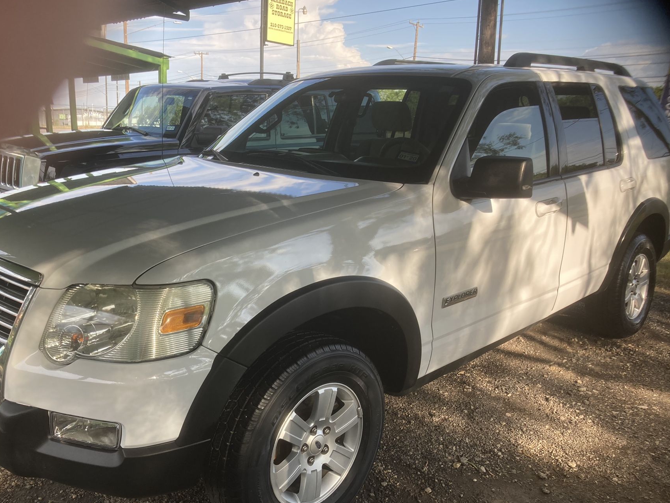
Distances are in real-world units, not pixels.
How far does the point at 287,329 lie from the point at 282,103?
2041 mm

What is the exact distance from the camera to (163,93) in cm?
687

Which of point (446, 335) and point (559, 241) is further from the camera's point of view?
point (559, 241)

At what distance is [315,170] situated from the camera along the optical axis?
295 centimetres

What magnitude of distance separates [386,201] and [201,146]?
4.36 meters

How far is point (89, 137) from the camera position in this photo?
20.4 ft

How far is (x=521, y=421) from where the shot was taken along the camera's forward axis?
130 inches

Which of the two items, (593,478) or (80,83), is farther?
(593,478)

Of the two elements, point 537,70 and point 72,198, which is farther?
point 537,70

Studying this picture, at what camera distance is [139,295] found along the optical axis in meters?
1.87

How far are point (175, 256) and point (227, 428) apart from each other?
621 mm

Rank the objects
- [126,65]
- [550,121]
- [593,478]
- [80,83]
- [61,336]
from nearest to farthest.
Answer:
[61,336] < [80,83] < [593,478] < [550,121] < [126,65]

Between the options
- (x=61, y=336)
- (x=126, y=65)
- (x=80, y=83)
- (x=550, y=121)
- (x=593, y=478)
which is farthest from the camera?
(x=126, y=65)

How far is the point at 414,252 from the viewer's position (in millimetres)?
2526

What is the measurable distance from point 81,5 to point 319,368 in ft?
4.94

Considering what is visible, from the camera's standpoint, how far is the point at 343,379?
2.32 metres

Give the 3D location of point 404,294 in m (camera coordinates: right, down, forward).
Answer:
(0.30, 0.19, 2.50)

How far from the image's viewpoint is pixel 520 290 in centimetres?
320

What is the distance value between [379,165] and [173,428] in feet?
5.25

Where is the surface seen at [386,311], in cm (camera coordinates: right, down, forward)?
(21, 25, 241)

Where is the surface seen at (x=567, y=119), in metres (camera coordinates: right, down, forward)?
(1.42, -0.81, 3.54)

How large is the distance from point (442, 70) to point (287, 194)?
1.29 meters

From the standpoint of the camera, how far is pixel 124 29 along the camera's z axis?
12.4ft
